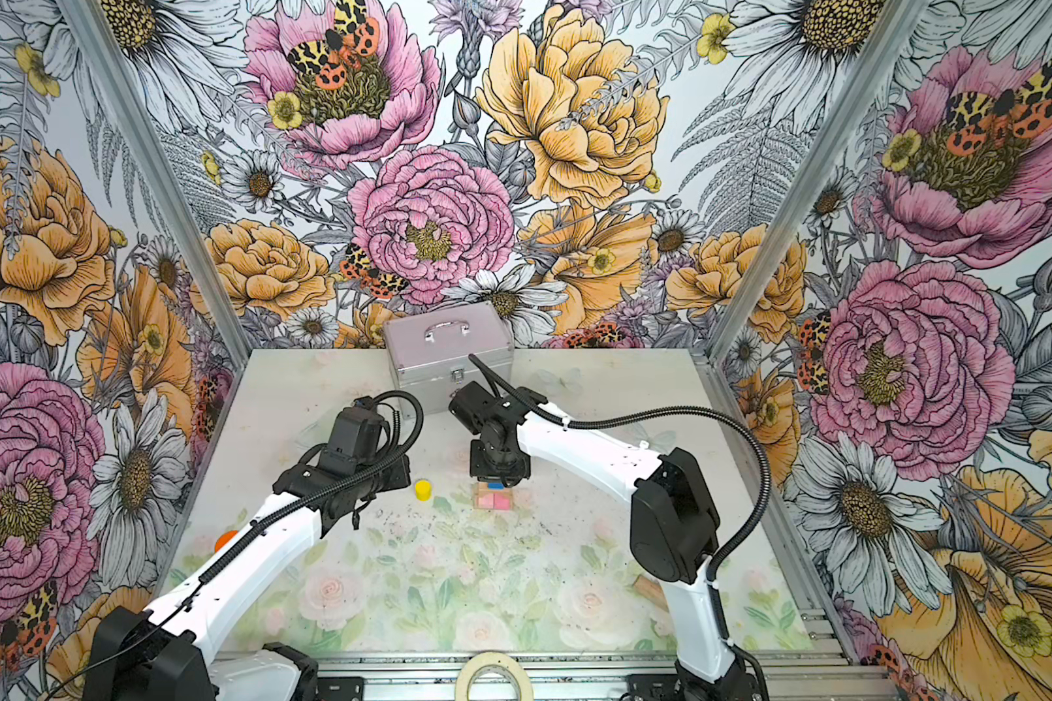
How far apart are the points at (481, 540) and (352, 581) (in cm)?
24.1
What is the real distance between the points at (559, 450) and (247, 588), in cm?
37.4
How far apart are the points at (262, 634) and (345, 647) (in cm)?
13.7
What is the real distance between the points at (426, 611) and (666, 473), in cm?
48.8
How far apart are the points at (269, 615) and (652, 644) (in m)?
0.636
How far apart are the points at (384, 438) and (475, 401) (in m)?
0.158
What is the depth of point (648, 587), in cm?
85.3
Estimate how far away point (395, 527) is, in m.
0.939
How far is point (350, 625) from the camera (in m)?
0.828
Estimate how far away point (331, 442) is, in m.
0.631
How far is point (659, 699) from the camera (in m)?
0.756
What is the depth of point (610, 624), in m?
0.839
